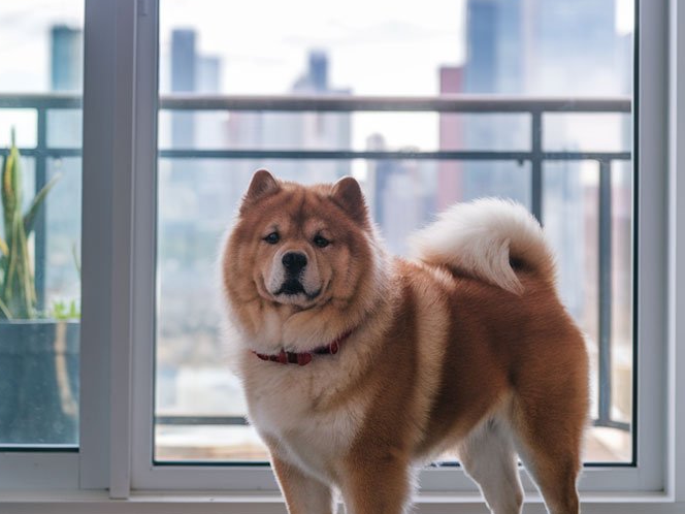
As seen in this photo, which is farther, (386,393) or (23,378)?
(23,378)

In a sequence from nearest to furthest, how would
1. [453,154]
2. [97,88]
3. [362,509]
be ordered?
[362,509], [97,88], [453,154]

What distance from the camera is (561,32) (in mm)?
2937

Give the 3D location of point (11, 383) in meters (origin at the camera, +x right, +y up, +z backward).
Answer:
(-0.85, -0.32, -2.74)

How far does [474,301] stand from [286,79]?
4.03ft

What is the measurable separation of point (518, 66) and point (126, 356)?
4.48 ft

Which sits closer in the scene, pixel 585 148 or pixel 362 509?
pixel 362 509

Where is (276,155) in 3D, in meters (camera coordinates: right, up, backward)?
(-0.19, 0.30, -3.16)

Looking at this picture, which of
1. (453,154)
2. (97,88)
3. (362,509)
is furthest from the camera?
(453,154)

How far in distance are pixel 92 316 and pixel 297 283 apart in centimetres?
96

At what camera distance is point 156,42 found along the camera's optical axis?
8.91 ft

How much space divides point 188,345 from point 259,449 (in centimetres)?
36

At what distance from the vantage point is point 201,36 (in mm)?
2948

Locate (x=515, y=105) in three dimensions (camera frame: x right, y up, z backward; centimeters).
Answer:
(51, 45, -315)

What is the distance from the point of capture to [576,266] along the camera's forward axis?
300 cm

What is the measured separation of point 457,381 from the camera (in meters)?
2.04

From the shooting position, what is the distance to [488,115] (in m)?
3.22

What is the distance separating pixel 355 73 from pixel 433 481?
46.7 inches

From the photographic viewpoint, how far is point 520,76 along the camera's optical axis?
3.06m

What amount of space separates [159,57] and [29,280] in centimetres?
66

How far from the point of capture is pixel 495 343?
2.10 metres

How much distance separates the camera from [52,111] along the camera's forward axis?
2.74 meters
